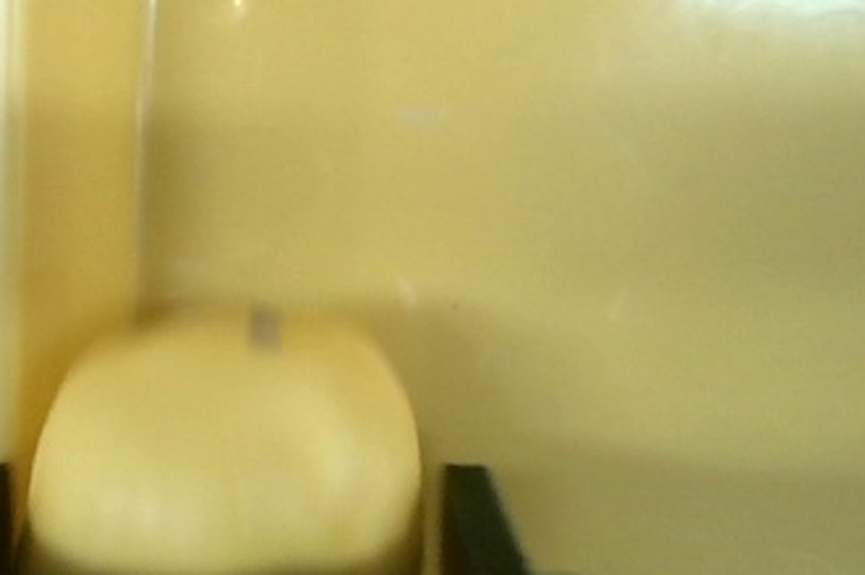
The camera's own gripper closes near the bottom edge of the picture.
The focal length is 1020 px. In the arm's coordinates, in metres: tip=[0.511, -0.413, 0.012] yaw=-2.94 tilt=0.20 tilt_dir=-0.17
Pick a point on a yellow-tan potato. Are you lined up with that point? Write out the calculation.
Yellow-tan potato: at (223, 437)
Spot straight below the gripper: (226, 553)
Error right in the image ~ 0.005 m
Error up in the image ~ 0.025 m
Image right, in the arm's axes = (cos(yaw), sin(yaw)) = (cos(-2.94), sin(-2.94)) = (-0.980, -0.200)
Image up, in the arm's axes = (-sin(yaw), cos(yaw)) = (0.200, -0.980)
Move = error right * image right + error up * image up = 0.005 * (-0.980, -0.200) + 0.025 * (0.200, -0.980) = (0.000, -0.026) m
Target = tip + move = (0.511, -0.413) + (0.000, -0.026) = (0.511, -0.439) m
Distance to move = sqrt(0.000**2 + (-0.026)**2) = 0.026 m
Lined up (within 0.02 m)? 0.026 >= 0.02, so no
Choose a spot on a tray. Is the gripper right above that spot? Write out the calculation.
Tray: at (620, 105)
Spot straight below the gripper: (226, 553)
Error right in the image ~ 0.065 m
Error up in the image ~ 0.072 m
Image right, in the arm's axes = (cos(yaw), sin(yaw)) = (cos(-2.94), sin(-2.94)) = (-0.980, -0.200)
Image up, in the arm's axes = (-sin(yaw), cos(yaw)) = (0.200, -0.980)
Move = error right * image right + error up * image up = 0.065 * (-0.980, -0.200) + 0.072 * (0.200, -0.980) = (-0.049, -0.084) m
Target = tip + move = (0.511, -0.413) + (-0.049, -0.084) = (0.462, -0.497) m
Distance to move = sqrt((-0.049)**2 + (-0.084)**2) = 0.097 m
Lined up (within 0.02 m)? 0.097 >= 0.02, so no
